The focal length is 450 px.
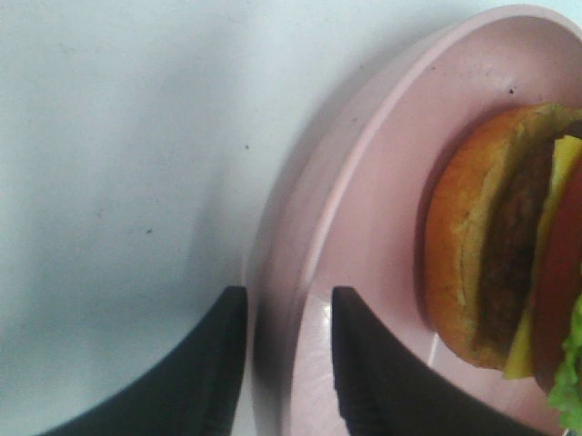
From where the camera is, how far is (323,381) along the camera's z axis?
5.93 inches

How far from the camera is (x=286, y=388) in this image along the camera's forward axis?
113mm

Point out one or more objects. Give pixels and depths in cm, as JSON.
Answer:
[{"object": "round pink plate", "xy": [364, 228], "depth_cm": 15.8}, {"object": "tall bun-and-patty burger", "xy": [509, 255], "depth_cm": 14.9}]

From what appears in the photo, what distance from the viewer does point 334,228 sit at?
0.149m

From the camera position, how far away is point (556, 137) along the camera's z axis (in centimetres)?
15.8

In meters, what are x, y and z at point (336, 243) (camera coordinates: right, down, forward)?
(0.015, 0.014, 0.150)

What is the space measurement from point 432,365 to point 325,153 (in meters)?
0.068

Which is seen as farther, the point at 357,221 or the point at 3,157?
the point at 357,221

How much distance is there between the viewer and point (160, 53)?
0.110 meters

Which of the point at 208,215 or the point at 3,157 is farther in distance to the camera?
the point at 208,215

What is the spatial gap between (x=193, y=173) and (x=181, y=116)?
0.015 meters

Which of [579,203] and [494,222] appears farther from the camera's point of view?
[494,222]

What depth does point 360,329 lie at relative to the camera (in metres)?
0.098

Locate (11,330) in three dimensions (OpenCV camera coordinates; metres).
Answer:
(-0.063, 0.029, 0.103)

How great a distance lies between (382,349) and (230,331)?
33 millimetres

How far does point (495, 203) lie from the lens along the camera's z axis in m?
0.157

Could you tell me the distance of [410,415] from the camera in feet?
0.224

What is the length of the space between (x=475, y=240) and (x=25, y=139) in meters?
0.136
